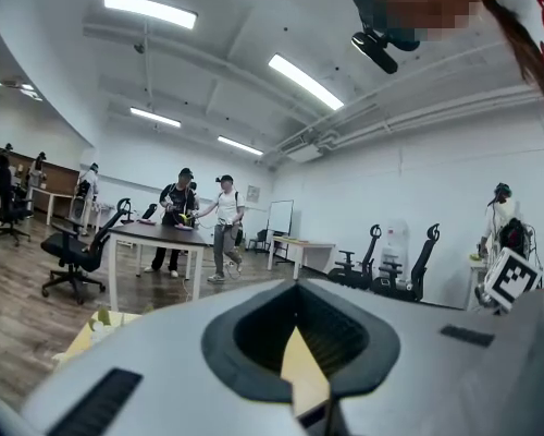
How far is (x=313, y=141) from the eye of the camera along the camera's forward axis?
127.31 inches

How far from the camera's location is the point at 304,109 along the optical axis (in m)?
2.825

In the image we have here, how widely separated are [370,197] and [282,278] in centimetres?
222.0

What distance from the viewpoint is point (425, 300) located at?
1625 millimetres

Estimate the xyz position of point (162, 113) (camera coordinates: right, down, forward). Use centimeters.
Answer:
(-259.4, -229.3, 304.2)

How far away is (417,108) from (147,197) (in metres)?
6.369

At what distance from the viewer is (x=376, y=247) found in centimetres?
240.9

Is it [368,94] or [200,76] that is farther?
[200,76]

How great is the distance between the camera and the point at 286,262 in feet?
14.072

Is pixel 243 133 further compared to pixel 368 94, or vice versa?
pixel 243 133

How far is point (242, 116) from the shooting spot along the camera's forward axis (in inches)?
133.35

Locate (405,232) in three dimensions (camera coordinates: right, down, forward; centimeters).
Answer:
(198.0, 26.6, 199.7)

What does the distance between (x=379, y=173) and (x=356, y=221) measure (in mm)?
997

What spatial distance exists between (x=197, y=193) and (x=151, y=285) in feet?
10.326

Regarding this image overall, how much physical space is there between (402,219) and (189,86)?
461.2 centimetres

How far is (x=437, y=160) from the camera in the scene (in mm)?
1659

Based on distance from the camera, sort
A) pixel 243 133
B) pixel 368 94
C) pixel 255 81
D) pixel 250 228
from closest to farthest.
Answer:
pixel 368 94, pixel 255 81, pixel 243 133, pixel 250 228

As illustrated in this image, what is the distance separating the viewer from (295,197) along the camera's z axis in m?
4.457

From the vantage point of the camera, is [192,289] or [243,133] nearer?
[192,289]

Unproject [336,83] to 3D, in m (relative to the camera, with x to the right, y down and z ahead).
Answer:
(1.075, -2.345, 2.164)

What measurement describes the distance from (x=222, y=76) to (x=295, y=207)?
3.385 m

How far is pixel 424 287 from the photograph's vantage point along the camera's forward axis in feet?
5.509

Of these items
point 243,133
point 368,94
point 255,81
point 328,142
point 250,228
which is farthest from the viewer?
point 250,228
